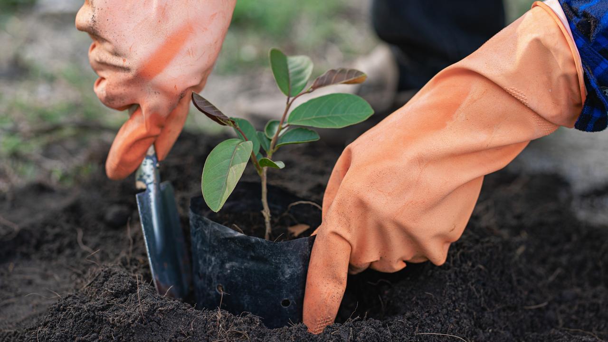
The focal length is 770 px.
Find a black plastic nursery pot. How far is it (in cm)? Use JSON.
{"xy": [251, 256], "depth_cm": 66.0}
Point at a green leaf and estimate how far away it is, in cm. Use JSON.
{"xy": [331, 111], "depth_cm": 68.3}
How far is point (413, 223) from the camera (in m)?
0.648
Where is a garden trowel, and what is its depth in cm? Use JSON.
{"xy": [162, 230], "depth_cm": 74.3}
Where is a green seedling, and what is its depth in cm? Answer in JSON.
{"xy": [278, 131], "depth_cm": 68.2}
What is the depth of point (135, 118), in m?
0.706
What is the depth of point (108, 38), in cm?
66.0
